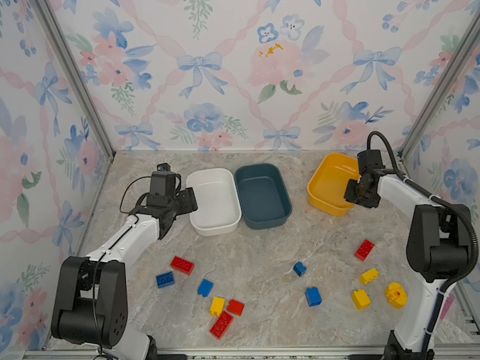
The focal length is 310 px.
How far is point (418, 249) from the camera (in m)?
0.569
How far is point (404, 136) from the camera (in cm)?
121.2
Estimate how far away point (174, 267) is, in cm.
91.7
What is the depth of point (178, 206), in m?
0.809
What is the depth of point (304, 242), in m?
0.986
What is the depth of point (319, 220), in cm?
103.7
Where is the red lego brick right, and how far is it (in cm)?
(364, 251), 94.3 cm
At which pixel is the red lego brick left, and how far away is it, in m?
(181, 264), 0.911 m
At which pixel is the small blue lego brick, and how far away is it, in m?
(300, 269), 0.896 m
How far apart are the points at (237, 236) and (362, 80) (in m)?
0.664
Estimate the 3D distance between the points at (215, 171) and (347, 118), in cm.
53.1
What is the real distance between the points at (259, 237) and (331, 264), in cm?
23.3
